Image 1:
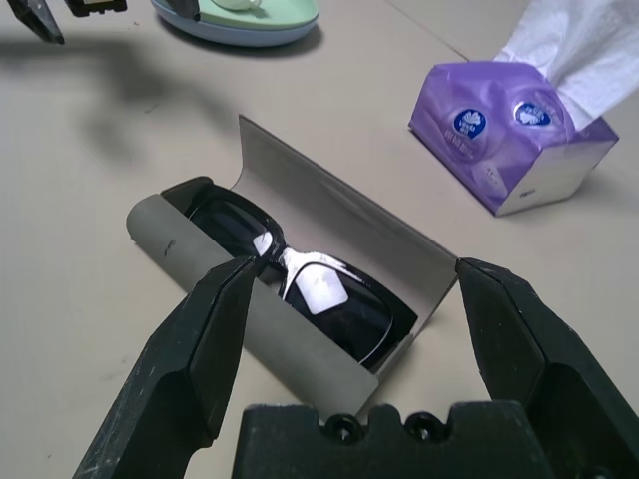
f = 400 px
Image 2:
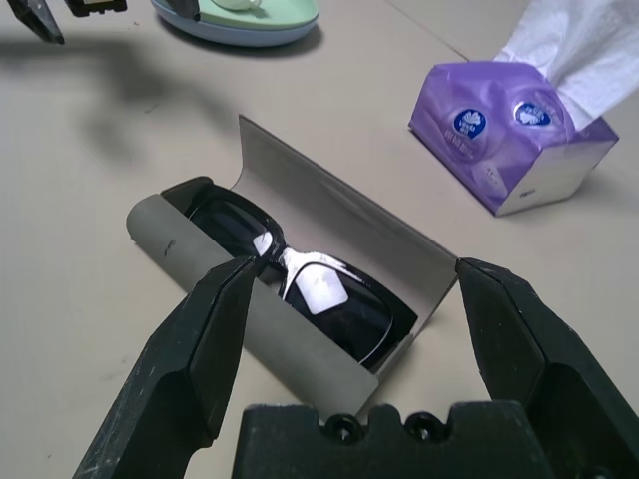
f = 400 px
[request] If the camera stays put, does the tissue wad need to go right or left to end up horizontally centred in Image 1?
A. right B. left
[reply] B
